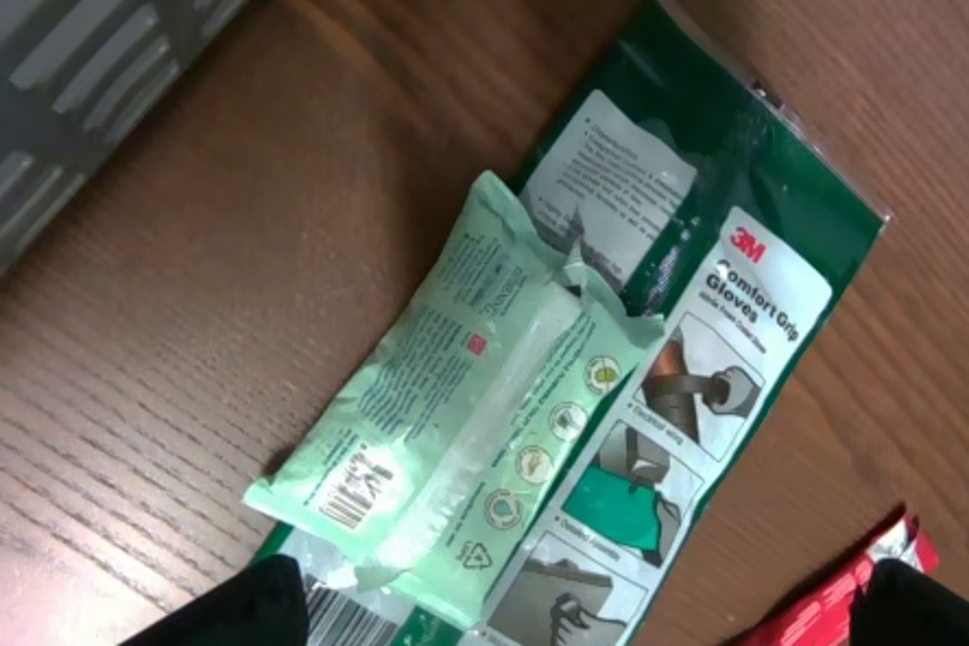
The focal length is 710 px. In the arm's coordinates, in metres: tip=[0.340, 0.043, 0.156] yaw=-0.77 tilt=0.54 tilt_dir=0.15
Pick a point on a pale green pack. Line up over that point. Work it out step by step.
Pale green pack: at (420, 472)
Spot straight below the gripper: (426, 440)
Gap right in the image: about -0.002 m
Gap up in the image: about -0.010 m
Image right, in the arm's axes = (cos(yaw), sin(yaw)) = (cos(-0.77), sin(-0.77)) = (0.718, -0.696)
Image up, in the arm's axes = (-sin(yaw), cos(yaw)) = (0.696, 0.718)
Move = gap right * image right + gap up * image up = -0.002 * (0.718, -0.696) + (-0.010) * (0.696, 0.718) = (-0.008, -0.006) m
Target = tip + move = (0.340, 0.043) + (-0.008, -0.006) = (0.332, 0.037) m
Distance to move = sqrt((-0.008)^2 + (-0.006)^2) = 0.010 m
Lined up before moving (within 0.02 m)? 0.010 < 0.02, so yes
